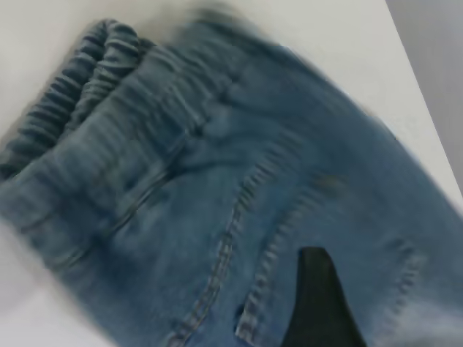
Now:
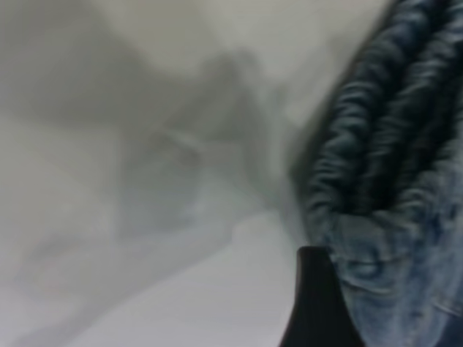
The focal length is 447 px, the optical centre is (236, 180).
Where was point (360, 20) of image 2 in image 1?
[53, 54]
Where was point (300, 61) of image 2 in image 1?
out of view
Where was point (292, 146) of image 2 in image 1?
[6, 137]
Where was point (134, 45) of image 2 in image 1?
out of view
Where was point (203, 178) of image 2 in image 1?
out of view
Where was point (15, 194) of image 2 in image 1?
out of view
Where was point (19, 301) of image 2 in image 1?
out of view
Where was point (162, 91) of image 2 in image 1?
out of view
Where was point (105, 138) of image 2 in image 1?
out of view
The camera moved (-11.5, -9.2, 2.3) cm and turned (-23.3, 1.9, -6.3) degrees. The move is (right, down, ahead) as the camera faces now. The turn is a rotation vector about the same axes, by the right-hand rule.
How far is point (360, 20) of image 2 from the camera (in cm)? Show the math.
Match in image 1: (53, 54)
Lens distortion: small
With the camera's turn undone = (53, 54) rotated by (23.3, -1.9, 6.3) degrees = (17, -216)
Disparity in x = 17 - 360 = -343 px
Pixels from centre = 17 - 236 = -219 px
Depth = (focal length * move right - pixels from centre * move ahead) / disparity = (447 * (-11.5) - (-219) * 2.3) / (-343) = (-5140.5 - (-503.7)) / (-343) = -4636.8 / (-343) = 13.5 cm
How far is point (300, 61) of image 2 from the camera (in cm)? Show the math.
Match in image 1: out of view, so can't triangulate
Depth: about 12.7 cm
